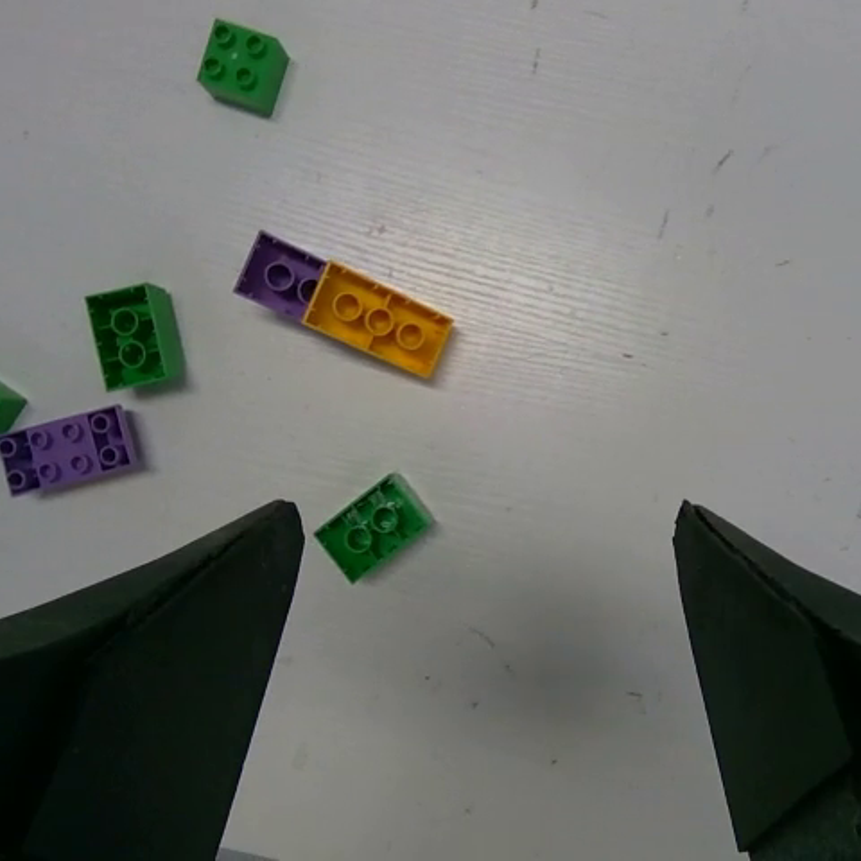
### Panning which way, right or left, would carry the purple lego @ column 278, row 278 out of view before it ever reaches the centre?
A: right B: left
A

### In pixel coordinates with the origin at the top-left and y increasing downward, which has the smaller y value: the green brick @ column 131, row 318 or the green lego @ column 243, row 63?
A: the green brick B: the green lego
B

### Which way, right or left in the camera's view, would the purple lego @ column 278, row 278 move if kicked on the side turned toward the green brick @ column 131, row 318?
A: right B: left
A

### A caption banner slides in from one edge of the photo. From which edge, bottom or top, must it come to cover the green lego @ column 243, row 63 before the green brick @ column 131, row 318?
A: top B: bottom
A

